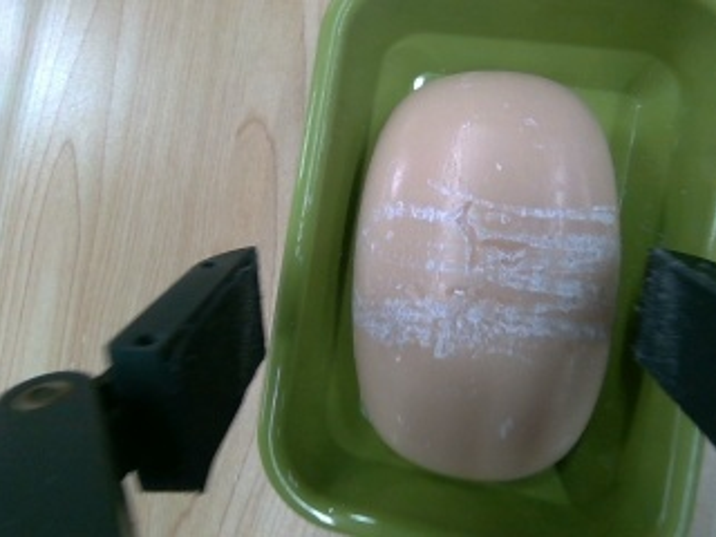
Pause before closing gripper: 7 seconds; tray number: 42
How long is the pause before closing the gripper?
7 seconds
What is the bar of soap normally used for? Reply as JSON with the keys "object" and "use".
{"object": "bar of soap", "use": "washing hands or the body"}
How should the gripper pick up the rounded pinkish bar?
Grip it gently but firmly by its two long sides, since its smooth surface may slip.
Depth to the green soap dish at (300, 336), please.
112 mm from the camera.
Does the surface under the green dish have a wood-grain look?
Yes, the surface has a light wood-grain look.
